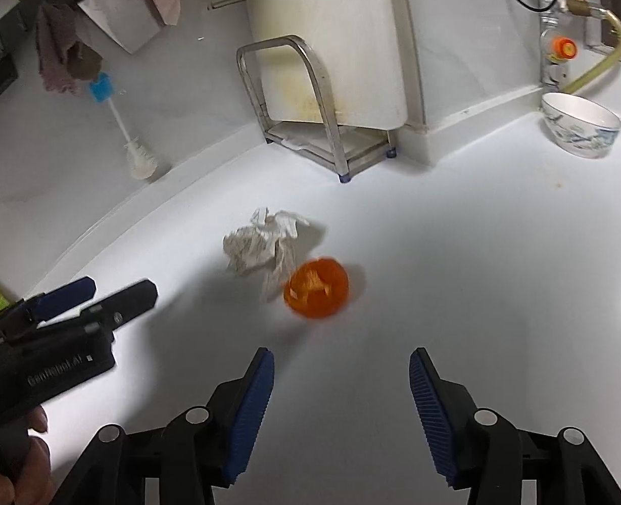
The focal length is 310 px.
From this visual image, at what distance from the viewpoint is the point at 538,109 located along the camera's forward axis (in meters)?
0.374

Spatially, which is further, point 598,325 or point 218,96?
point 218,96

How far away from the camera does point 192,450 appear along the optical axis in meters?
0.060

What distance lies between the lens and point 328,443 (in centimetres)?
15.6

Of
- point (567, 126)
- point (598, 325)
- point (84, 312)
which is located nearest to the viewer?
point (84, 312)

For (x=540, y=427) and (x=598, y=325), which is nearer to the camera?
(x=540, y=427)

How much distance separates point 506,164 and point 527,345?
0.224 m

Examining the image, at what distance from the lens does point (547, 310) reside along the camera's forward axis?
0.167 metres

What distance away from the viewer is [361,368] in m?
0.185

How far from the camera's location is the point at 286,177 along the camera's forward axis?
0.383 meters

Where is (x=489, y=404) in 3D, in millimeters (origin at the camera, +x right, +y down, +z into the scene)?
(102, 86, 142)

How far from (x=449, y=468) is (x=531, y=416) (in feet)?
0.398

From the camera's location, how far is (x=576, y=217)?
0.212m

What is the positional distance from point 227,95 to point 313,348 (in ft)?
1.311

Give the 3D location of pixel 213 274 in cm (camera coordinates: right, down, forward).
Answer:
(-9.5, 2.0, 29.2)

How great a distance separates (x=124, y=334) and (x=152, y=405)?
10.2cm

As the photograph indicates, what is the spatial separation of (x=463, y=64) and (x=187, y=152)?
39.9 centimetres

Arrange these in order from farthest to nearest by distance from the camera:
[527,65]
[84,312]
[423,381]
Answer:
[527,65] > [84,312] > [423,381]

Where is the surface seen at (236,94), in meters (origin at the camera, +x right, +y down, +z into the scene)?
(-0.118, -0.246, 0.430)

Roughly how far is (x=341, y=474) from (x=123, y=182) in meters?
0.466

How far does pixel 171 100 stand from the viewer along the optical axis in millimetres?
384

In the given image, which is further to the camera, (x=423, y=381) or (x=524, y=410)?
(x=524, y=410)

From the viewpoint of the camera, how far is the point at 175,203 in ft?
1.427
